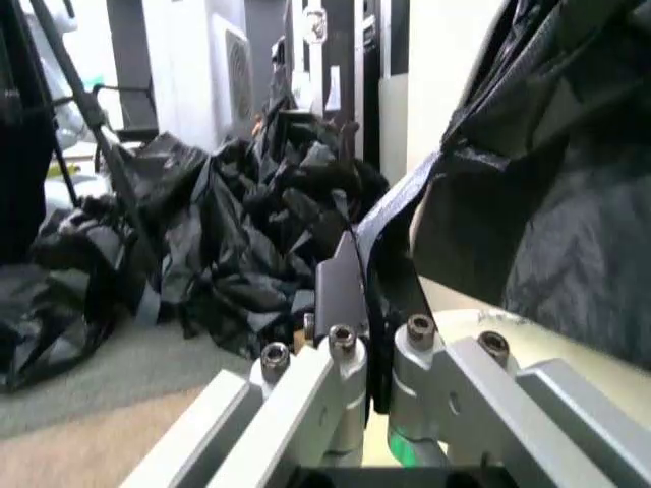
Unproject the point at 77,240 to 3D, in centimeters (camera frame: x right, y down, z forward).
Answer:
(-55.5, -1.0, 74.6)

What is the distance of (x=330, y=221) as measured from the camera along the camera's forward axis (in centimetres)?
78.0

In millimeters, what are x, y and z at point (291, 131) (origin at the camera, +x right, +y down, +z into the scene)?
(-79, -223, 861)

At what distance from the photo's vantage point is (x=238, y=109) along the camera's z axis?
1413mm

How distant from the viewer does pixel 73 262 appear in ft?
2.484

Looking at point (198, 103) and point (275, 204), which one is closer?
point (275, 204)

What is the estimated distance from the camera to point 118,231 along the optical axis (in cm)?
81.4

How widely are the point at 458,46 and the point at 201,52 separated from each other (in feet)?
3.081

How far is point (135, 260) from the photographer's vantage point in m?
0.782

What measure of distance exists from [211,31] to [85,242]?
0.734 metres

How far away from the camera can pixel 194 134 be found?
1.257 m

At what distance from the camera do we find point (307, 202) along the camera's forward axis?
0.773 metres

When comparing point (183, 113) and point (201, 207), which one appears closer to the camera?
point (201, 207)

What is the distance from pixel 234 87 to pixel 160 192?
0.662m

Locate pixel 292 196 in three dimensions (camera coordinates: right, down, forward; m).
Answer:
(-0.068, -0.086, 0.767)

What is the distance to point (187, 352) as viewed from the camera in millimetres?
745

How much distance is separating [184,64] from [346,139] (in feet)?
2.496

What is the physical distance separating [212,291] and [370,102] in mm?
794

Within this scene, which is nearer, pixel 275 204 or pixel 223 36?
pixel 275 204

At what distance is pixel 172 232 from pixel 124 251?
4.61 inches

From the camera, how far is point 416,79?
687 mm
